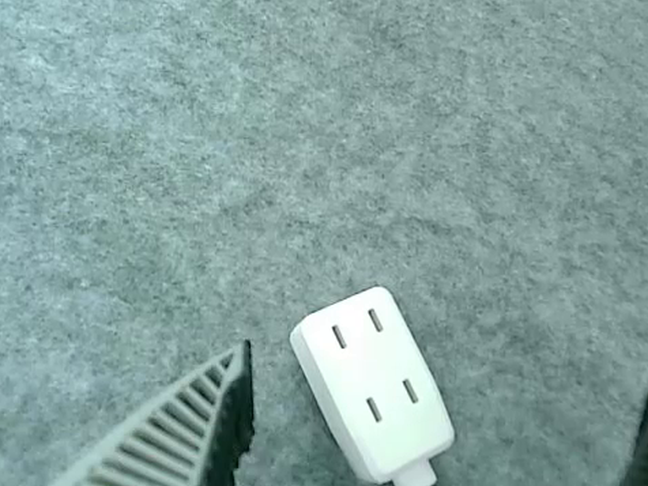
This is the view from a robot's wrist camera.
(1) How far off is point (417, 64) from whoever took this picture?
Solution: ~0.190 m.
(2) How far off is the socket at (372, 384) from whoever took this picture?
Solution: ~0.140 m.
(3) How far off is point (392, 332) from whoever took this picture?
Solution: ~0.144 m.
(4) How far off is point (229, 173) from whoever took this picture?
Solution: ~0.164 m.
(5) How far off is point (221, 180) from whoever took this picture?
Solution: ~0.163 m.
